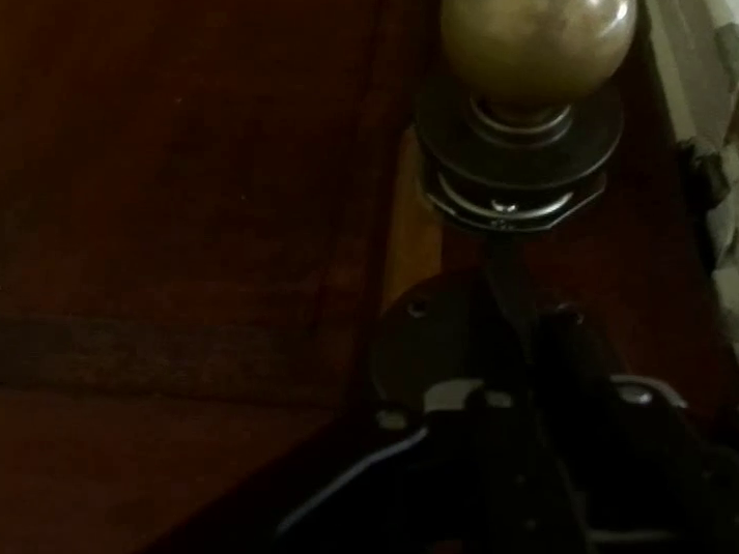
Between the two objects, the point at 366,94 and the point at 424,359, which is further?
the point at 366,94

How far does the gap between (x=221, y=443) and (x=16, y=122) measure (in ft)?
0.622

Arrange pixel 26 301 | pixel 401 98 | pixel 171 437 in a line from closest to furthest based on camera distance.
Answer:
pixel 171 437 < pixel 26 301 < pixel 401 98

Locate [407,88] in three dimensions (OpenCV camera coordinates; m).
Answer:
(0.016, -0.079, 0.319)

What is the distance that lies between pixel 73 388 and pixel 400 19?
0.748 ft

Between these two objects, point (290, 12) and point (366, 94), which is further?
point (290, 12)

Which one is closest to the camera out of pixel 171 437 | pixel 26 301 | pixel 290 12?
pixel 171 437

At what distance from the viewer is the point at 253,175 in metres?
0.284

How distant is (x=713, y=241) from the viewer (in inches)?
9.14

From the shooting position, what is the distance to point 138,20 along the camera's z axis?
36.2cm

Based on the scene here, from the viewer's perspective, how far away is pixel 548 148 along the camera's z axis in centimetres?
22.7

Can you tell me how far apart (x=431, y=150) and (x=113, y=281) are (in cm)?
11.1

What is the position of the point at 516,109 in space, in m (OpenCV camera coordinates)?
(0.043, -0.049, 0.219)

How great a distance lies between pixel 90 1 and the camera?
37.4 cm

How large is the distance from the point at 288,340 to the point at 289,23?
0.614 ft

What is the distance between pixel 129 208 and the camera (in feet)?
0.896

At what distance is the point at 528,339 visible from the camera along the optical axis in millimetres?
165

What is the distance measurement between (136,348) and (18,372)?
3.3 cm

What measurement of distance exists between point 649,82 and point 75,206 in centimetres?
22.0

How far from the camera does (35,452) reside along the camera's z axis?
191 millimetres

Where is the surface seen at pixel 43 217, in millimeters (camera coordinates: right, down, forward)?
(-115, -21, 271)

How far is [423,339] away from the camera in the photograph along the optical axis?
0.197 m

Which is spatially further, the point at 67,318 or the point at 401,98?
the point at 401,98
